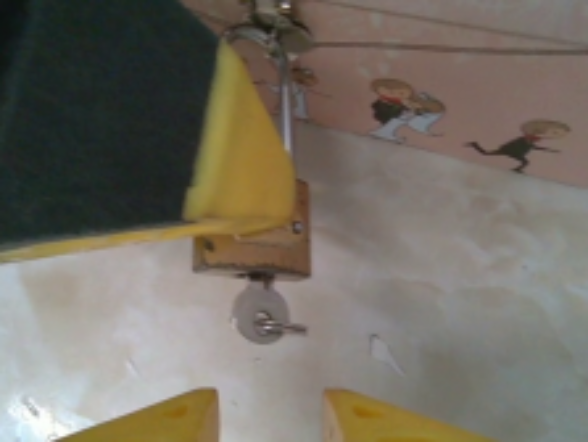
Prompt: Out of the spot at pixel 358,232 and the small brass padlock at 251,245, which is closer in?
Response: the small brass padlock at 251,245

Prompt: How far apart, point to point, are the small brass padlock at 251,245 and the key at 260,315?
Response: 1.7 cm

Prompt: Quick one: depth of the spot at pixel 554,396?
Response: 14.7 cm

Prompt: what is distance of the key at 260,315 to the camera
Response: 10.7 cm

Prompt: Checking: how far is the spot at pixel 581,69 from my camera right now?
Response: 11.2 cm

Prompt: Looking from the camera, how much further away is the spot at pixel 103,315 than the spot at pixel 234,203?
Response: 8.3 cm

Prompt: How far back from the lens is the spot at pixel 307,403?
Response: 15.1 cm

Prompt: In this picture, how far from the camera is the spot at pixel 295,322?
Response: 16.0 cm

